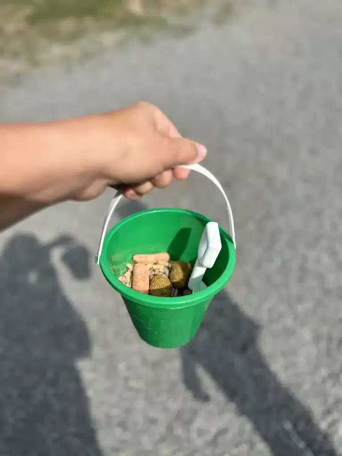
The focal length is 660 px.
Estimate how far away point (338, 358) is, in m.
1.025
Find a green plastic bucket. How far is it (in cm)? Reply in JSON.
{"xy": [178, 246], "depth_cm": 72.5}
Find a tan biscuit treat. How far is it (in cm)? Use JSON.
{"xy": [152, 258], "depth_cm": 71.3}
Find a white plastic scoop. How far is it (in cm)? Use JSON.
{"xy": [205, 255], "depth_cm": 61.3}
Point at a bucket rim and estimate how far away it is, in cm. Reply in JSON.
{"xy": [159, 299], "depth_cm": 60.8}
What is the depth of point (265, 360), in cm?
102.8
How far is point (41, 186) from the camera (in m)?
0.616
